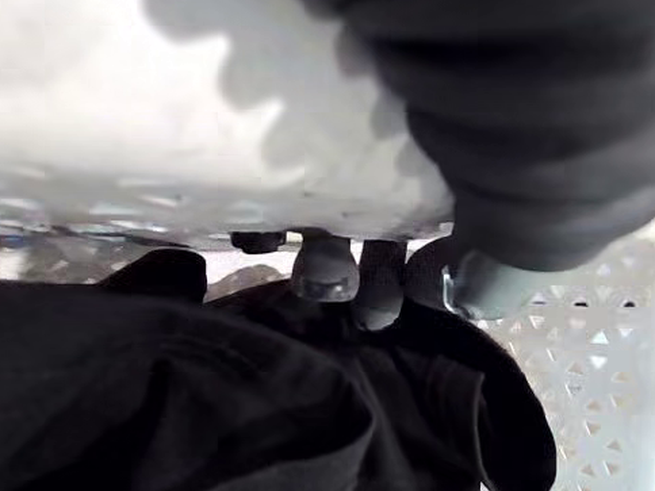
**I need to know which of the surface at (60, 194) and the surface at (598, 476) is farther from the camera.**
surface at (598, 476)

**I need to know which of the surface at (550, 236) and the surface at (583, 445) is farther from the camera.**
surface at (583, 445)

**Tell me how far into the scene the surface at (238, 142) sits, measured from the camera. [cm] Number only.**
5.9

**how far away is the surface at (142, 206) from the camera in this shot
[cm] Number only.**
7.3

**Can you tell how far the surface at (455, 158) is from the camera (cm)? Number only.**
6.2

